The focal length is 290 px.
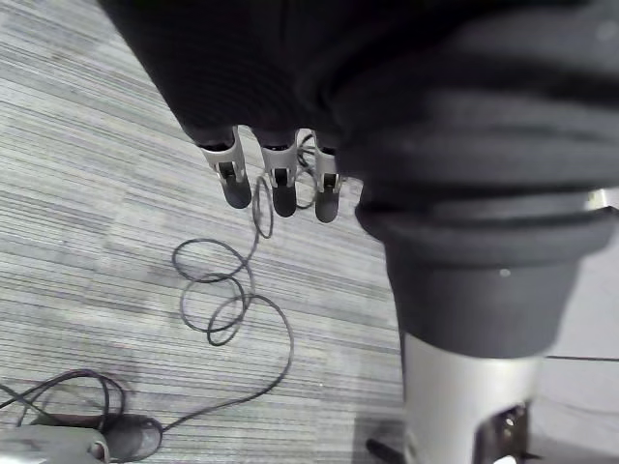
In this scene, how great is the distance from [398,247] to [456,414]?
0.140ft

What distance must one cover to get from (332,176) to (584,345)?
2.884 ft

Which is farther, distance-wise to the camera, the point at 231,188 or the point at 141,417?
the point at 141,417

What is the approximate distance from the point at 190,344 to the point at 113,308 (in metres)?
0.14

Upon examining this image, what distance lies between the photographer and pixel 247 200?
164 millimetres

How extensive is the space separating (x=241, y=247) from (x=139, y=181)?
0.23m

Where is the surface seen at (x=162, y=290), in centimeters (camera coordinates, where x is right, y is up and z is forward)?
(-29.2, -8.9, 55.2)

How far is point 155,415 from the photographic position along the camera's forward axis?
50.9cm

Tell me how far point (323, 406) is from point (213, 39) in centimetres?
70.5

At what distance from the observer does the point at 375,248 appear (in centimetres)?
78.5

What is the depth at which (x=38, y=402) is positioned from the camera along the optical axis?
44.3cm

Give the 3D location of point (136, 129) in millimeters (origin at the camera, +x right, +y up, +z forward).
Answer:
(-363, 230, 585)

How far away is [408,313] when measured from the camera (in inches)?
2.76

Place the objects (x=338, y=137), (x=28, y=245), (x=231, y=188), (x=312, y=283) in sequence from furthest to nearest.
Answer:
(x=312, y=283) > (x=28, y=245) > (x=231, y=188) > (x=338, y=137)

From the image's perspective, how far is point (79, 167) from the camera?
0.53 metres

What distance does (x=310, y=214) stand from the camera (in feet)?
2.38

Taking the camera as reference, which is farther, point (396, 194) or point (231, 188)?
point (231, 188)

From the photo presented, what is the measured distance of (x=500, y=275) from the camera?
0.187 feet

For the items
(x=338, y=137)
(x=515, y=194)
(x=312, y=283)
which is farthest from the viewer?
(x=312, y=283)

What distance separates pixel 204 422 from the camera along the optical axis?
54.1cm

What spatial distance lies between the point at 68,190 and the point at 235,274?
32.8cm

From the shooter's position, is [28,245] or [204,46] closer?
[204,46]

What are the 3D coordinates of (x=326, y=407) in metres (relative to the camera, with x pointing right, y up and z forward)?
(0.019, -0.359, 0.641)
